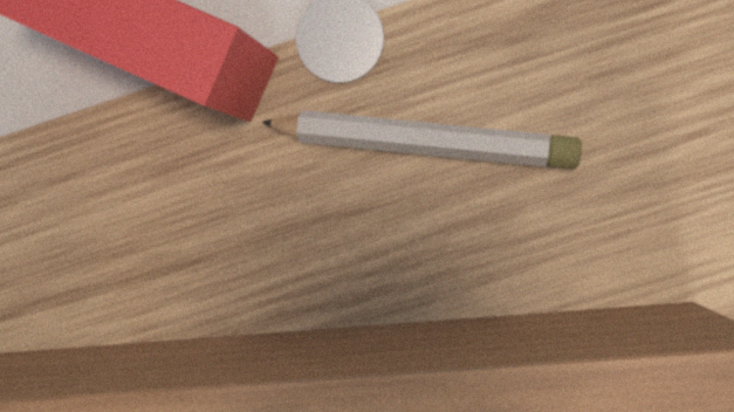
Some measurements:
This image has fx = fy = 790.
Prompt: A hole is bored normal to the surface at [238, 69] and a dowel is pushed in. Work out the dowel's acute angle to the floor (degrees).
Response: about 0°

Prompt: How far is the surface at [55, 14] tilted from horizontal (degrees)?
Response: about 0°

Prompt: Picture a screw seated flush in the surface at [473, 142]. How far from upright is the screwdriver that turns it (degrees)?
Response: about 0°

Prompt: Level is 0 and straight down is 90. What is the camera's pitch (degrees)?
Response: about 81°

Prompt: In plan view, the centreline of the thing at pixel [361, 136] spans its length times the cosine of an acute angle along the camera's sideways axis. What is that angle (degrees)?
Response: about 6°

